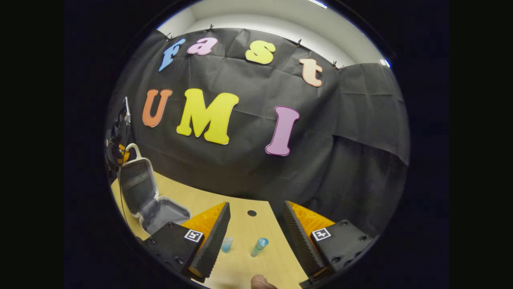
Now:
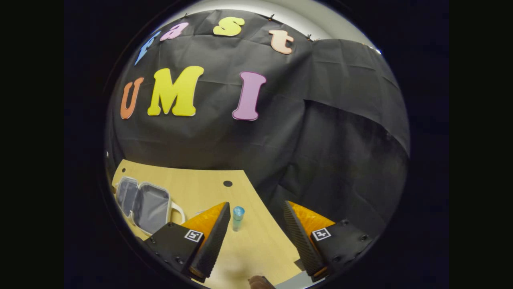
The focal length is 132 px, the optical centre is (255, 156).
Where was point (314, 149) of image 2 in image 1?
[339, 185]
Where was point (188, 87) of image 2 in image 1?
[222, 115]
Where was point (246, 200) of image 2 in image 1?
[267, 231]
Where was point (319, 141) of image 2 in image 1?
[345, 177]
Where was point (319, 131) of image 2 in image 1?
[345, 167]
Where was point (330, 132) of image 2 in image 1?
[356, 168]
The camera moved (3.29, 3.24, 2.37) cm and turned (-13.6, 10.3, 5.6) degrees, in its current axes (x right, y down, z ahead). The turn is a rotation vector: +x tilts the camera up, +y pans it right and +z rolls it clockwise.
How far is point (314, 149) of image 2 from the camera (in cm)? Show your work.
Same point in image 1: (339, 185)
Lens distortion: too large to triangulate
Depth by eye ~ 82.1 cm
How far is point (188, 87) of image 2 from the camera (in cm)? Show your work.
Same point in image 1: (222, 115)
Lens distortion: too large to triangulate
Depth by eye ~ 54.3 cm
